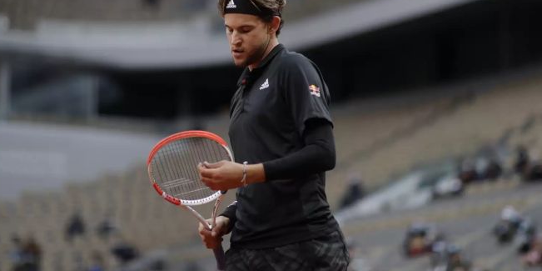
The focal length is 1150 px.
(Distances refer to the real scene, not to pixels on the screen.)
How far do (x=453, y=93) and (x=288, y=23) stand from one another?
18.7 feet

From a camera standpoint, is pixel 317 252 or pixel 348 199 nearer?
pixel 317 252

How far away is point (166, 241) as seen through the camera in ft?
91.0

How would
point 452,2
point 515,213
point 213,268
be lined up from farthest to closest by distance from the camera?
1. point 452,2
2. point 213,268
3. point 515,213

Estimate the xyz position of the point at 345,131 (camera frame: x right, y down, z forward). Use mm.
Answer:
(2214, -124, 34161)

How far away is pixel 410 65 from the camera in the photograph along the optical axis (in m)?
36.6

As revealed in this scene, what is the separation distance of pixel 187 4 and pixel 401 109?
28.5 feet

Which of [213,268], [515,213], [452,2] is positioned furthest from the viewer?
[452,2]

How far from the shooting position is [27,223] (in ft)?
92.9

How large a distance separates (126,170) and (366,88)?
28.4 feet

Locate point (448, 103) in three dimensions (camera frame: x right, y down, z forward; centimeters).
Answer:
(494, -88, 3231)

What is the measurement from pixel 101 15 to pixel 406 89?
10.1 metres

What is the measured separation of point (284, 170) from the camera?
4064mm

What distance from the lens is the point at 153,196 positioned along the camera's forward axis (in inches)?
1200

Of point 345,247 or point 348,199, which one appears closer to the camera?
point 345,247

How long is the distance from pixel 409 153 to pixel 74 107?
12.9 metres

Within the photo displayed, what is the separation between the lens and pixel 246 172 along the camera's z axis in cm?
403

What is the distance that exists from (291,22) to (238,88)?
102ft

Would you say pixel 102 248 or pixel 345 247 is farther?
pixel 102 248

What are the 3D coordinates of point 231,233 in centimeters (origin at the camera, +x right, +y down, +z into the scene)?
(-15, 37, 438)

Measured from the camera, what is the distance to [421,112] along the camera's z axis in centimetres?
3248

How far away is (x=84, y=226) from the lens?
90.4 ft

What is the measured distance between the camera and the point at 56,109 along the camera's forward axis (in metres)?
35.9
